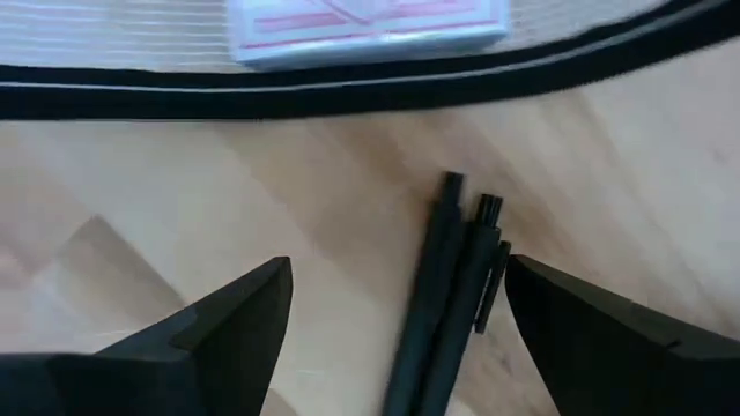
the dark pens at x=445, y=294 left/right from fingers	Right: 0.5 in
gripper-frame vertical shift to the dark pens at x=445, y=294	Down: 0.4 in
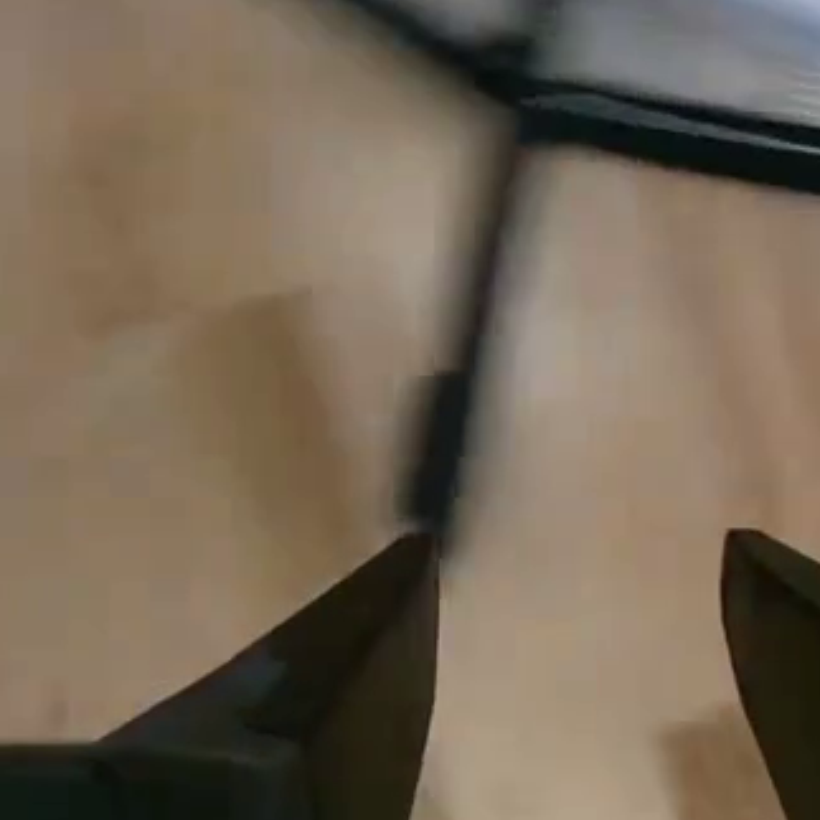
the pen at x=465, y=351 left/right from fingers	Left: 0.8 in
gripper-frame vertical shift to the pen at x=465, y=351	Up: 0.5 in
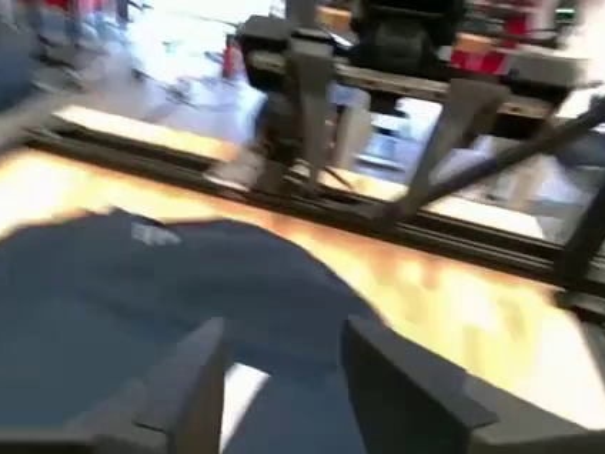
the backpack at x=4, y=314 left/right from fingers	Left: 5.9 in
